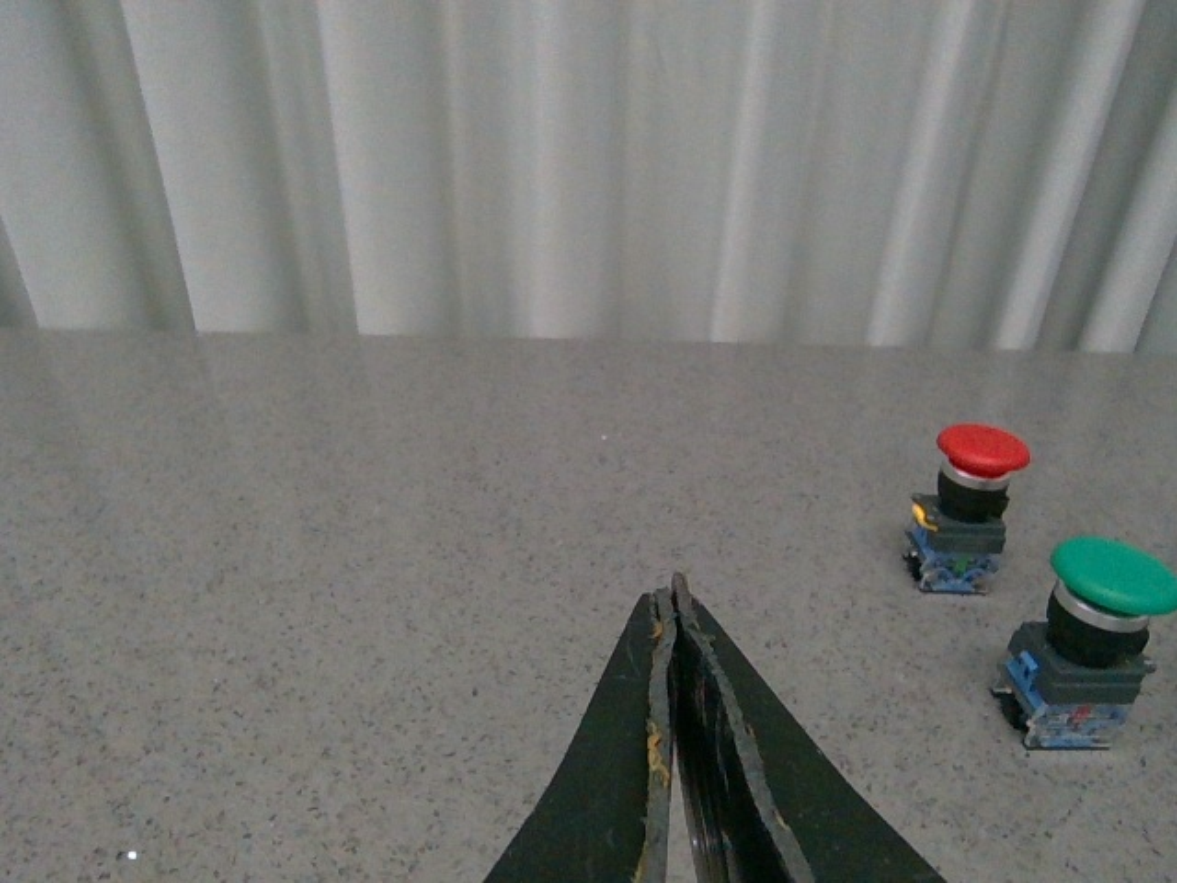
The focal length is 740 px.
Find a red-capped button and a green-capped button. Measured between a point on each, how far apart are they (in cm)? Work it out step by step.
Red-capped button: at (986, 451), depth ≈ 31.5 cm
Green-capped button: at (1109, 574), depth ≈ 24.1 cm
Gap in the image plane ≈ 4.1 cm
Depth gap = 31.5 - 24.1 = 7.4 cm
Distance = √(gap in the image plane² + depth gap²) = √(4.1² + 7.4²) = 8.5 cm
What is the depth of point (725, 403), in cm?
54.3
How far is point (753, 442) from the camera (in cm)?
48.7
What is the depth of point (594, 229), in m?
0.62
